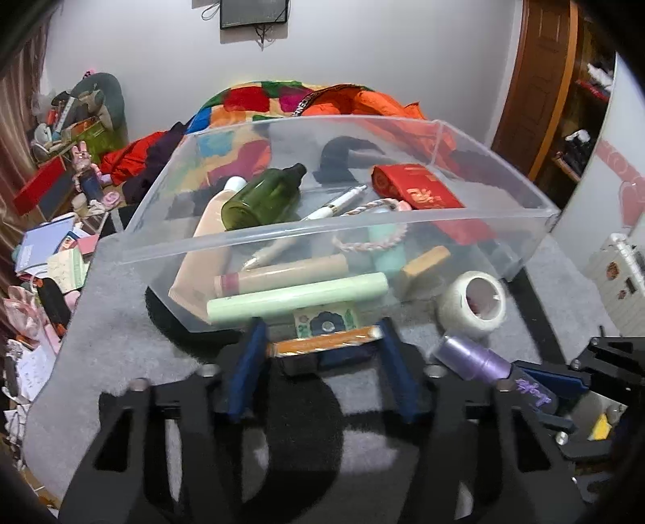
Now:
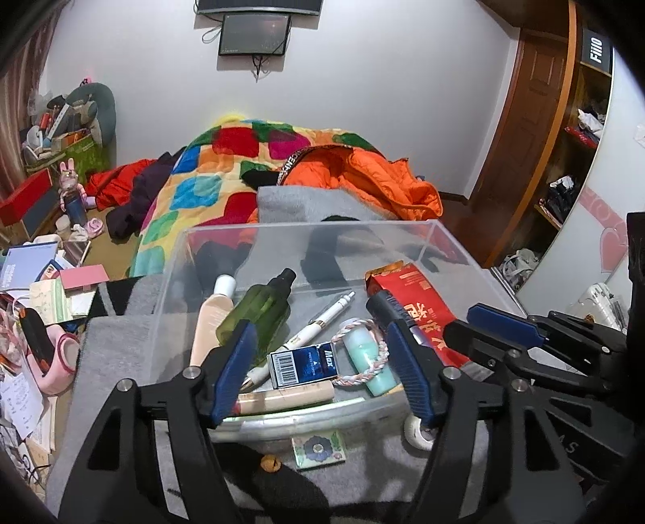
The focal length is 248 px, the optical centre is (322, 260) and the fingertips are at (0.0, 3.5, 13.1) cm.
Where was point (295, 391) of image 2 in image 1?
[303, 264]
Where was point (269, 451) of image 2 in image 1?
[271, 339]
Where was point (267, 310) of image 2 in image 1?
[276, 195]
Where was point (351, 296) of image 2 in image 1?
[363, 188]
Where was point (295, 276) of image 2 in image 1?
[306, 171]
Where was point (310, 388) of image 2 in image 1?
[320, 260]
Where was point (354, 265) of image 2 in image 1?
[366, 172]
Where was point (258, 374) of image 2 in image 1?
[264, 256]
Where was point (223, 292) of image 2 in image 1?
[233, 189]
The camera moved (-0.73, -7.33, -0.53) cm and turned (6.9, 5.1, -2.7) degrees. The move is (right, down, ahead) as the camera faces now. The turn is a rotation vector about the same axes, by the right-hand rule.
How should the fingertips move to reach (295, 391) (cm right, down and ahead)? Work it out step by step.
Same point in image 1: (303, 264)
Lens distortion: too large to triangulate
Depth ≈ 15.7 cm
Right of the camera ≈ -1.9 cm
Down from the camera ≈ 9.3 cm
From the fingertips = (right, down, depth) - fingertips = (-1.9, 9.3, 15.7) - (0.0, 3.5, 13.1) = (-1.9, 5.8, 2.6) cm
Between the fingers? no
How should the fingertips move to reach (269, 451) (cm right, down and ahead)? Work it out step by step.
Same point in image 1: (271, 339)
Lens distortion: too large to triangulate
Depth ≈ 12.8 cm
Right of the camera ≈ -3.6 cm
Down from the camera ≈ 13.0 cm
From the fingertips = (right, down, depth) - fingertips = (-3.6, 13.0, 12.8) - (0.0, 3.5, 13.1) = (-3.6, 9.5, -0.3) cm
Between the fingers? no
